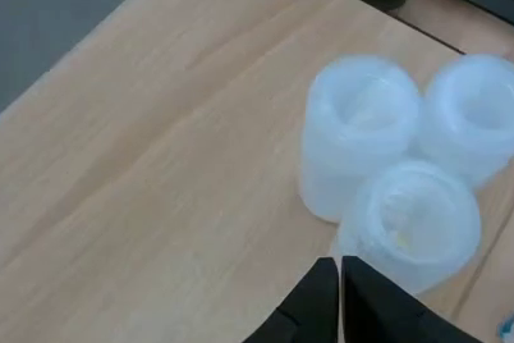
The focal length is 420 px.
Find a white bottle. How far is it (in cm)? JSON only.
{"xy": [365, 95], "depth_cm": 11.6}
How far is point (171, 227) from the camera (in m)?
0.16
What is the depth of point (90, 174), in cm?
16.2
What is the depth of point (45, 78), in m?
0.18
